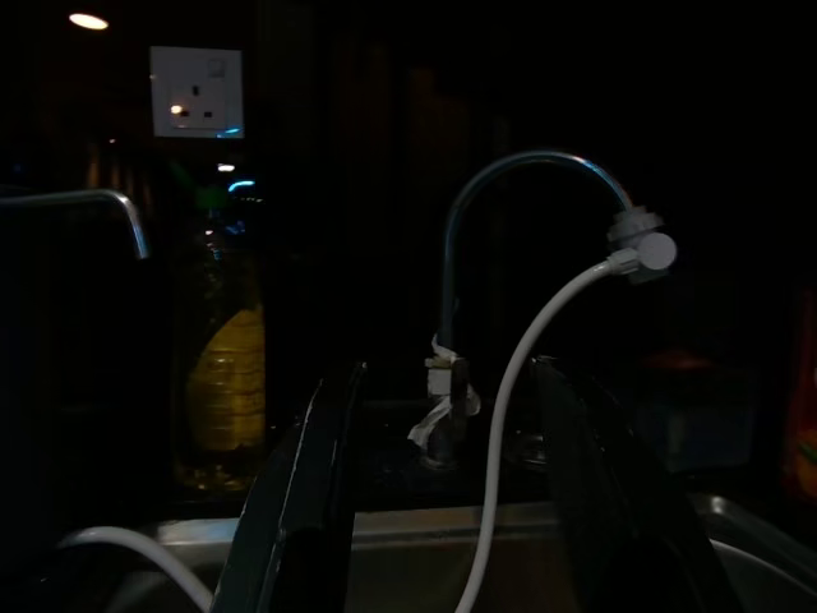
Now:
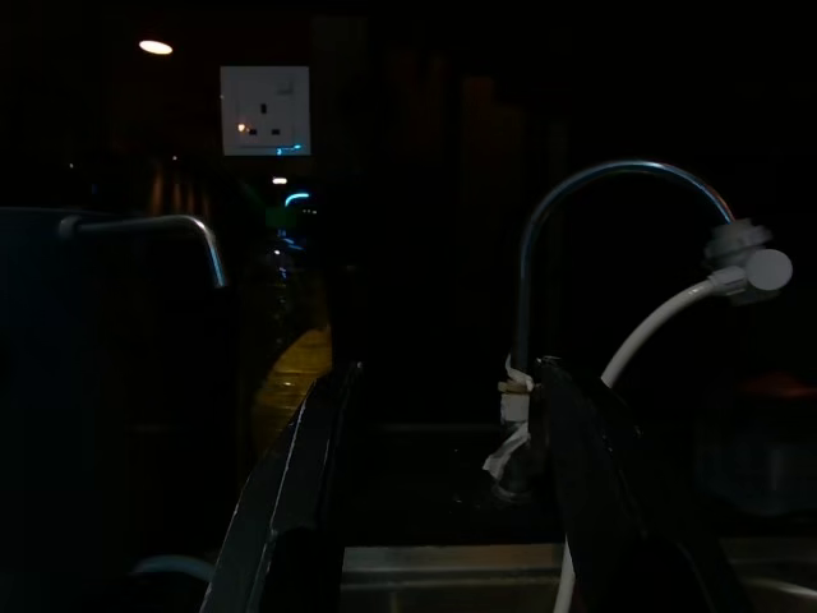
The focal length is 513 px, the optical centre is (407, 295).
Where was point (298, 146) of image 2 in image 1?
[232, 130]
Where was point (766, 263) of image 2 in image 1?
[655, 245]
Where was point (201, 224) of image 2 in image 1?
[123, 199]
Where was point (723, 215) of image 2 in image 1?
[622, 202]
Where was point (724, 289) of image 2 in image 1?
[620, 268]
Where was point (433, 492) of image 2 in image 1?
[364, 464]
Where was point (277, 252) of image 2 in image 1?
[209, 232]
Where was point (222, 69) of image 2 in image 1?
[153, 49]
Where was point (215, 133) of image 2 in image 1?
[147, 114]
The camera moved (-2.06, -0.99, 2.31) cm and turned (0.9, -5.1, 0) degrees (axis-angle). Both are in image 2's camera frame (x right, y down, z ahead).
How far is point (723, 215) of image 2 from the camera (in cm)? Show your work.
Match in image 1: (622, 202)
Lens distortion: small
With the camera's turn undone = (622, 202) rotated by (-0.9, 5.1, 0) degrees = (677, 207)
Shift in x = 677 - 723 = -46 px
Pixels from centre = 677 - 407 = 270 px
Depth = (focal length × move right - pixels from centre × move ahead) / shift = (513 × (-2.06) - 270 × 2.31) / (-46) = (-1056.78 - 623.7) / (-46) = -1680.48 / (-46) = 36.5 cm
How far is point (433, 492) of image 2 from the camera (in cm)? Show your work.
Match in image 1: (364, 464)
Lens distortion: small
With the camera's turn undone = (364, 464) rotated by (-0.9, 5.1, 0) degrees = (410, 472)
Shift in x = 410 - 433 = -23 px
Pixels from centre = 410 - 407 = 3 px
Depth = (focal length × move right - pixels from centre × move ahead) / shift = (513 × (-2.06) - 3 × 2.31) / (-23) = (-1056.78 - 6.93) / (-23) = -1063.71 / (-23) = 46.2 cm
